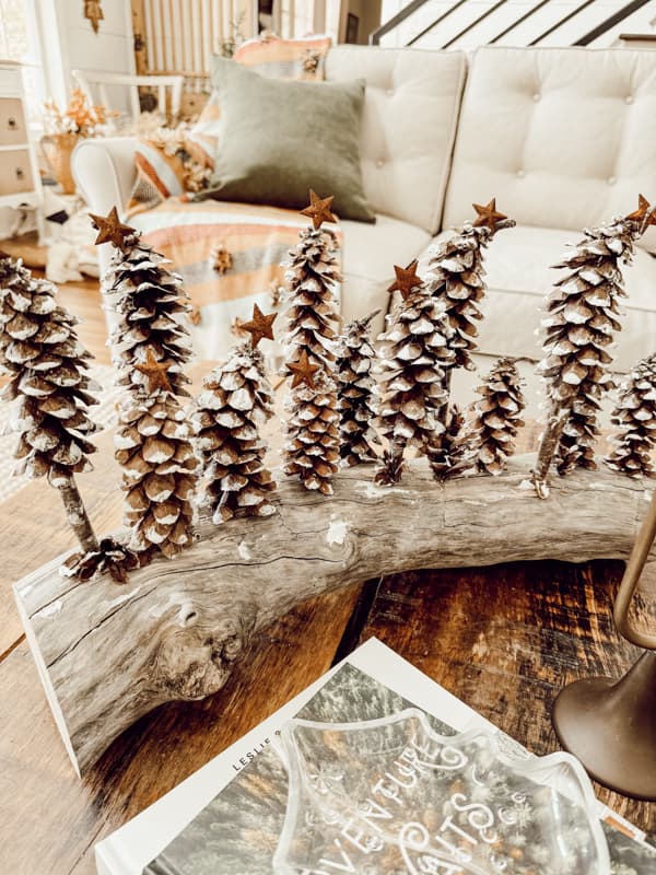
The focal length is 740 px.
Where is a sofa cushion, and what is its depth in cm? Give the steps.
Location: (405, 125)
Edges: (394, 50), (420, 225)
Apparent span = √((420 - 394)² + (225 - 50)²) = 177 px
Physical span ≈ 57.0 cm
Depth = focal length · physical span / apparent span = 740 · 57.0 / 177 = 238.3 cm
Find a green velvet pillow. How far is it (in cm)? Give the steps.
Location: (289, 141)
Edges: (212, 84), (374, 216)
Apparent span = √((374 - 212)² + (216 - 84)²) = 209 px
Physical span ≈ 62.6 cm
Depth = focal length · physical span / apparent span = 740 · 62.6 / 209 = 221.6 cm
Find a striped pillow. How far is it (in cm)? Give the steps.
Location: (266, 66)
Edges: (189, 135), (328, 36)
Apparent span = √((328 - 189)² + (135 - 36)²) = 171 px
Physical span ≈ 55.4 cm
Depth = focal length · physical span / apparent span = 740 · 55.4 / 171 = 239.7 cm
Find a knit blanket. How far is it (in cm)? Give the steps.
Location: (223, 261)
Edges: (197, 202), (271, 358)
Apparent span = √((271 - 197)² + (358 - 202)²) = 173 px
Physical span ≈ 50.1 cm
Depth = focal length · physical span / apparent span = 740 · 50.1 / 173 = 214.3 cm
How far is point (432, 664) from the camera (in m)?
1.015
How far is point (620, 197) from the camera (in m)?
2.219
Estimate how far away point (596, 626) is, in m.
1.076
